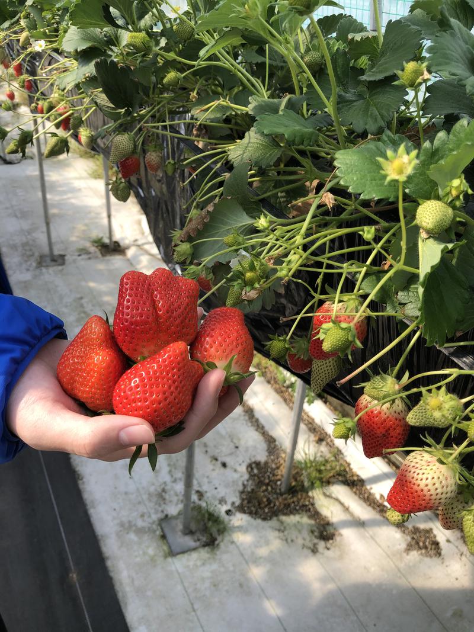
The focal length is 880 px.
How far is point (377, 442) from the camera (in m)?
0.535
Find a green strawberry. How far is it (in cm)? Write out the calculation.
Position in the image: (435, 409)
Edges: (406, 417), (460, 403)
Span in the image = sqrt((460 - 406)^2 + (417 - 403)^2) = 56 px
Physical span ≈ 3.0 cm
Depth = focal length * physical span / span in the image = 880 * 3.0 / 56 = 47.1 cm
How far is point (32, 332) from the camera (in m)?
0.609
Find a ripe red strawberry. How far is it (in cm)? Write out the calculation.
Position in the image: (92, 365)
Edges: (89, 407), (95, 316)
Span in the image = sqrt((95 - 89)^2 + (407 - 316)^2) = 91 px
Physical span ≈ 5.7 cm
Depth = focal length * physical span / span in the image = 880 * 5.7 / 91 = 55.1 cm
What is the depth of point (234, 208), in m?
0.567
